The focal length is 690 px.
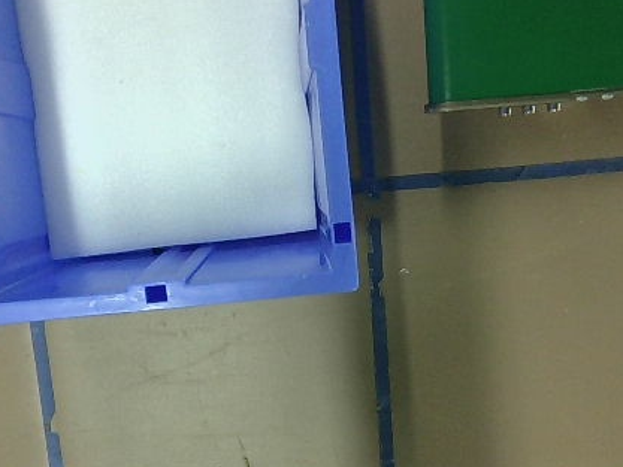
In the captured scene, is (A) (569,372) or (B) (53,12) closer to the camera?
(B) (53,12)

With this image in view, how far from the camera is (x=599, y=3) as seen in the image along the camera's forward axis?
0.397 meters

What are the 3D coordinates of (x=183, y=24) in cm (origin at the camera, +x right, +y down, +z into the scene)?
(-7.9, -12.9, 43.2)

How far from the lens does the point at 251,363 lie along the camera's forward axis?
0.485 m

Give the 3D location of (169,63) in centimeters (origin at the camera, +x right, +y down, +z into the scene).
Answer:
(-8.8, -10.5, 43.3)

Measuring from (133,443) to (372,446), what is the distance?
0.567 ft

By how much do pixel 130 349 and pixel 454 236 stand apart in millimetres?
240

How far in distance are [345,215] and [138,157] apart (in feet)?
0.541

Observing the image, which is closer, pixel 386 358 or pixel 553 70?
pixel 553 70

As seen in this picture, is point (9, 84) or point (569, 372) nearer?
point (9, 84)

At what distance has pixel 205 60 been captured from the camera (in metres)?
0.434

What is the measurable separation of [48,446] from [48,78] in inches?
10.20

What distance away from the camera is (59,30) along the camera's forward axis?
0.429 meters

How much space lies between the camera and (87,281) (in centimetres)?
38.4

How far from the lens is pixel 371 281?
480 millimetres

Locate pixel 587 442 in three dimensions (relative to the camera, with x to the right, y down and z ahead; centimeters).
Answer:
(19.9, 15.1, 49.5)

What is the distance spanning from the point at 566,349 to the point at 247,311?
0.227 m

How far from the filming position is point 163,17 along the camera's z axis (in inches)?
16.97

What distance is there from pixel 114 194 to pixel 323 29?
18.3cm

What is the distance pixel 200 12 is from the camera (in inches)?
16.97

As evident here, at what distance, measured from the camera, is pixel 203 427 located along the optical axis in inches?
19.29
